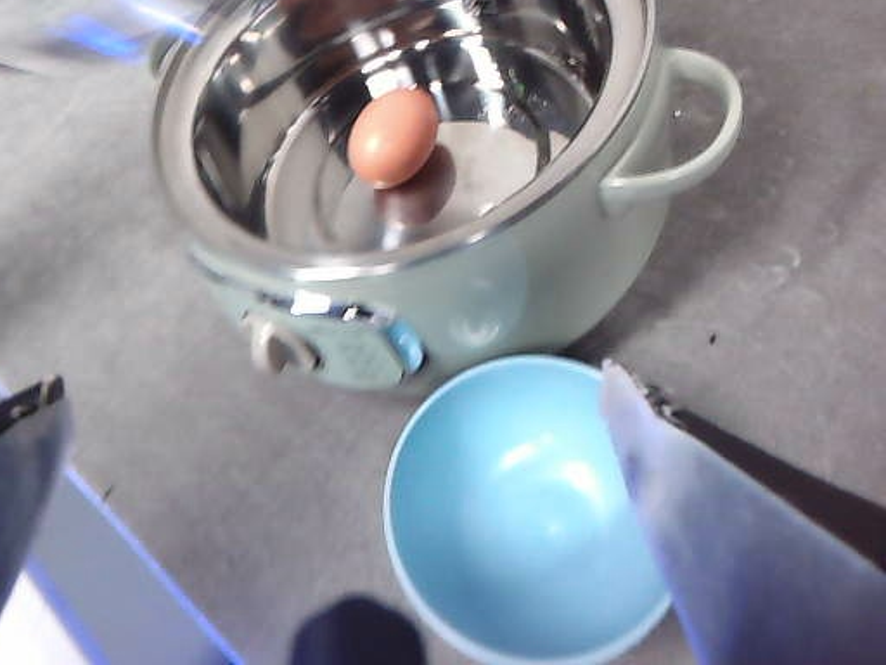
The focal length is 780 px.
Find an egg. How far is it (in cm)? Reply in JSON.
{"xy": [391, 141], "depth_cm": 40.3}
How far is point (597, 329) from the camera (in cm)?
39.9
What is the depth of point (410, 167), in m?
0.413
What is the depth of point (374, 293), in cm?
30.8
